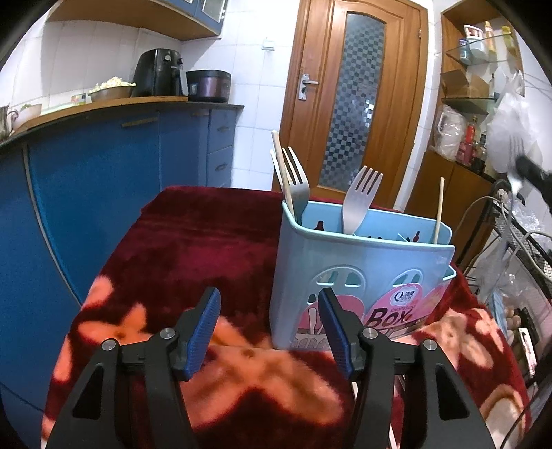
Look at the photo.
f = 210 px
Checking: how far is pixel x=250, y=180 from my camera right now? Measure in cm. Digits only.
144.2
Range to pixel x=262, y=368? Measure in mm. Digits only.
144
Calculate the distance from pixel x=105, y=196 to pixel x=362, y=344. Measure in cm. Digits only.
62.2
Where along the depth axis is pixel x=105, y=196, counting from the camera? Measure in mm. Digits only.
436
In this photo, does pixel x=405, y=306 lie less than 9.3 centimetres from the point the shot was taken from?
No.
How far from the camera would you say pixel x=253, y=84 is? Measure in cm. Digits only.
108.1
